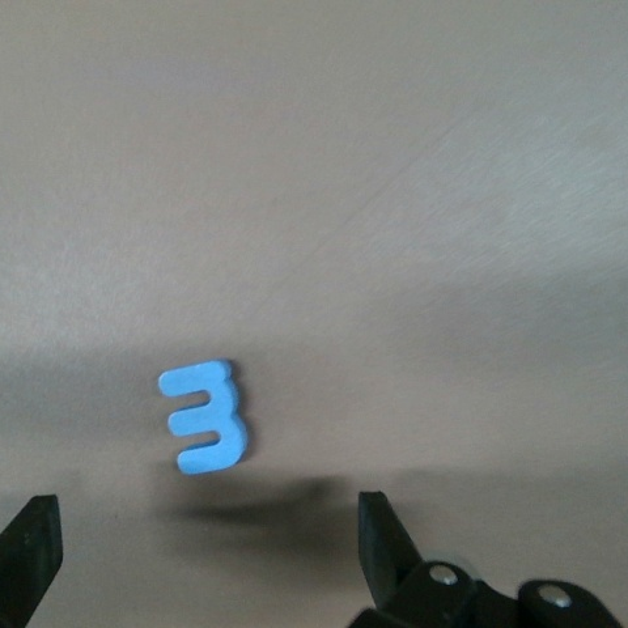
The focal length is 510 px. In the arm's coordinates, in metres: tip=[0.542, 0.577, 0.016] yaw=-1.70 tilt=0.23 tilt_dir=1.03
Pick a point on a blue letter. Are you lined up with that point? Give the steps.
Blue letter: at (207, 419)
Going straight down, the gripper lands at: (223, 481)
Error right in the image: about -0.004 m
Error up in the image: about 0.023 m
Image right, in the arm's axes = (cos(yaw), sin(yaw)) = (cos(-1.70), sin(-1.70)) = (-0.129, -0.992)
Image up, in the arm's axes = (-sin(yaw), cos(yaw)) = (0.992, -0.129)
Move = error right * image right + error up * image up = -0.004 * (-0.129, -0.992) + 0.023 * (0.992, -0.129) = (0.023, 0.001) m
Target = tip + move = (0.542, 0.577) + (0.023, 0.001) = (0.565, 0.578) m
Length of the move = sqrt(0.023^2 + 0.001^2) = 0.023 m
Lined up (within 0.02 m)? 0.023 >= 0.02, so no
